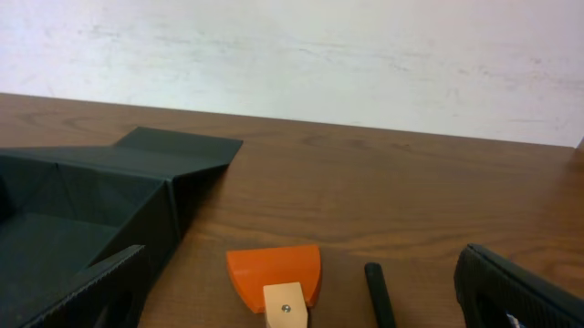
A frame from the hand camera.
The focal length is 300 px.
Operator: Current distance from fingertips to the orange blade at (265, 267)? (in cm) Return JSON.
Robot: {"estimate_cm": 20.3}
